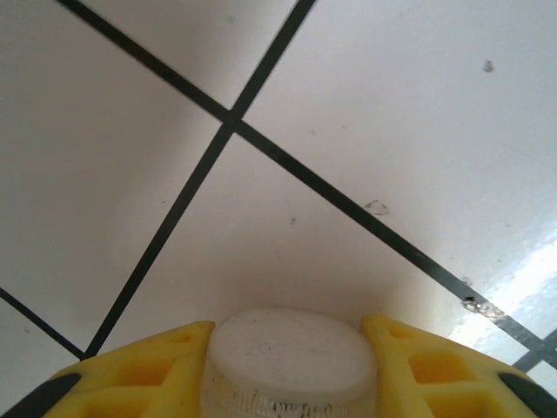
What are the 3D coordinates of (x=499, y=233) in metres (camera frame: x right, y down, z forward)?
(0.054, 0.006, 0.083)

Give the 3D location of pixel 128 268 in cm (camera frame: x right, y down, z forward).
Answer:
(-4.7, 1.8, 10.9)

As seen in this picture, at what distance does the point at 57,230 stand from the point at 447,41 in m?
0.124

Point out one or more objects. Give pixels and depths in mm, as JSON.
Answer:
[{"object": "white cap", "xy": [291, 361], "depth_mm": 71}]

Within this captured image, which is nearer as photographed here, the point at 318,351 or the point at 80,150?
the point at 318,351

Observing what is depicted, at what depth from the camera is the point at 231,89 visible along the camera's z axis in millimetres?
89

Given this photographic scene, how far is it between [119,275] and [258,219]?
0.167 ft

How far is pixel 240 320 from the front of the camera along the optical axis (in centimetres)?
8.5

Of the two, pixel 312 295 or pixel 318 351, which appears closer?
pixel 318 351

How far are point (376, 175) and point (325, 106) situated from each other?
21 mm

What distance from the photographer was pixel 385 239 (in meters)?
0.089

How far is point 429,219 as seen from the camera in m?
0.086

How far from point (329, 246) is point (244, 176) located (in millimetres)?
30

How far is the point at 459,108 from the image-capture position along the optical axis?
7.9cm

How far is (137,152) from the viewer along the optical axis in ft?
0.324

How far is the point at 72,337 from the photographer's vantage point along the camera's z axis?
0.396ft

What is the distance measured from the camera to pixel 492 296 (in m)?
0.087

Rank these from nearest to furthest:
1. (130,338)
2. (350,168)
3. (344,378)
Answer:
1. (344,378)
2. (350,168)
3. (130,338)
